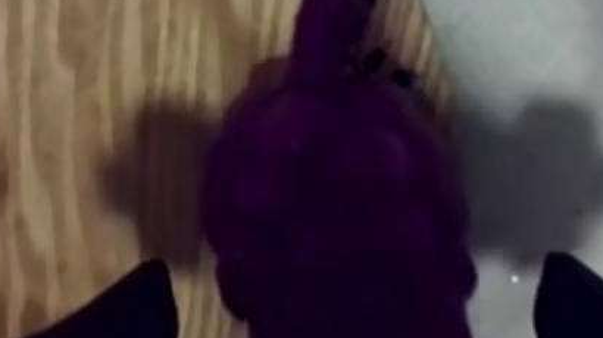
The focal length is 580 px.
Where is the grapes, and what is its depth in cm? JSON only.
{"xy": [339, 227], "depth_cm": 11.0}
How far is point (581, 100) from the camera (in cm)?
16.2
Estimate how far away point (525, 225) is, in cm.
17.1
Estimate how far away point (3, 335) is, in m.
0.182
